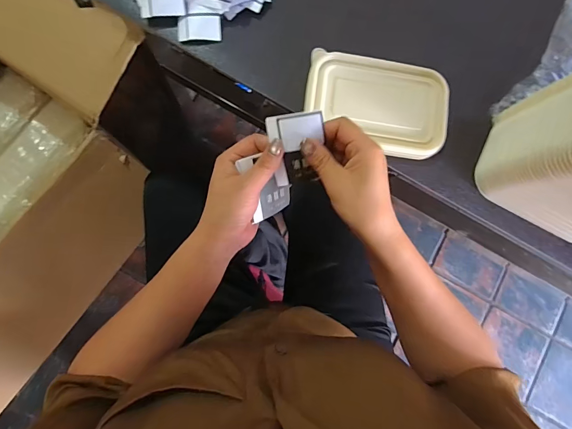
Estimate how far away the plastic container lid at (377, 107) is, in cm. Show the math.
Edges: (304, 93), (448, 119)
True size: about 19.1 cm
Apparent size = sqrt((448 - 304)^2 + (119 - 93)^2) = 146 px
Focal length: about 340 px
Depth = focal length * true size / apparent size = 340 * 19.1 / 146 = 44.5 cm
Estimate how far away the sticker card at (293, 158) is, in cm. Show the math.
Edges: (293, 113), (293, 183)
True size: about 6.8 cm
Apparent size = 183 - 113 = 70 px
Depth = focal length * true size / apparent size = 340 * 6.8 / 70 = 33.0 cm
